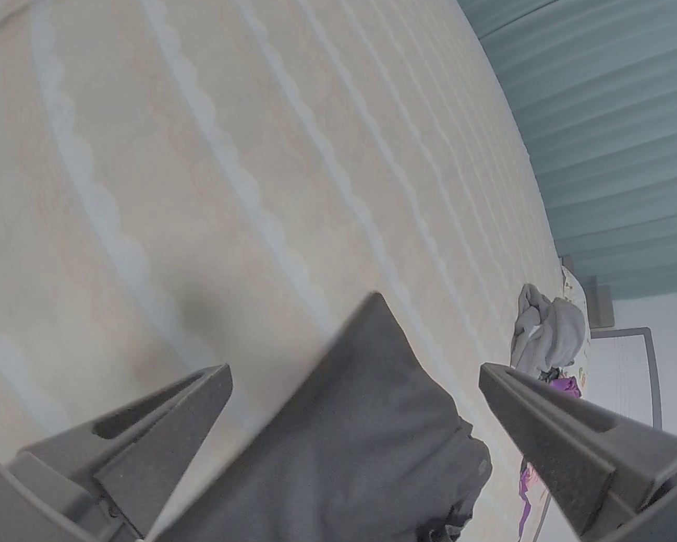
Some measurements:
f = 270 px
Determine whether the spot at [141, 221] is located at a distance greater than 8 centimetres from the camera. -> Yep.
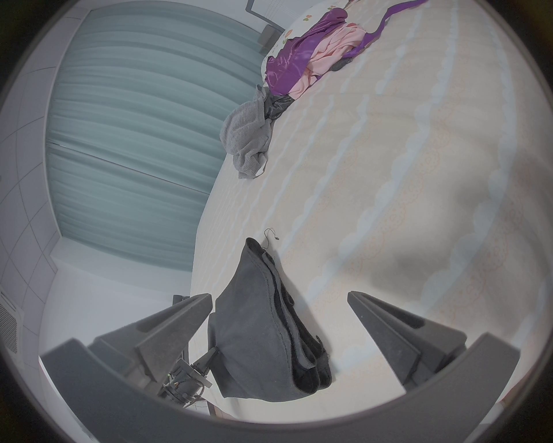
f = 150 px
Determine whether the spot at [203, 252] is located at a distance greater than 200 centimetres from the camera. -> Nope.
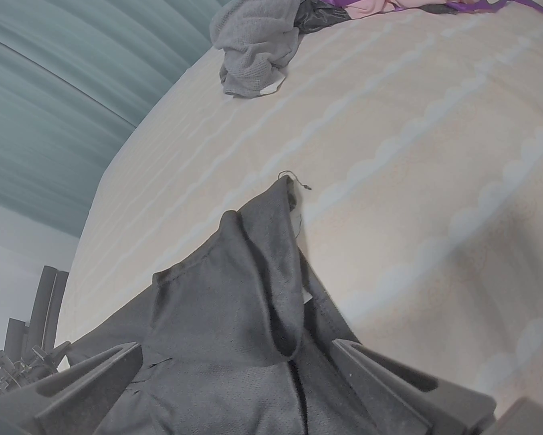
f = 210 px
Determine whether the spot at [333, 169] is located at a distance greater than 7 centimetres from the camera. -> Yep.
